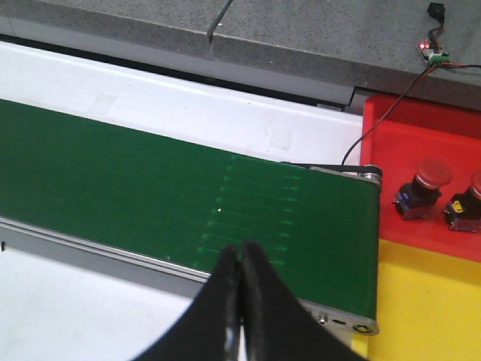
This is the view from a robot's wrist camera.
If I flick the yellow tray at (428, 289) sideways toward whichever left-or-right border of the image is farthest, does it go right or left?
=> left
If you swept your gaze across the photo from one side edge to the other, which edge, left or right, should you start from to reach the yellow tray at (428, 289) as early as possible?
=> right
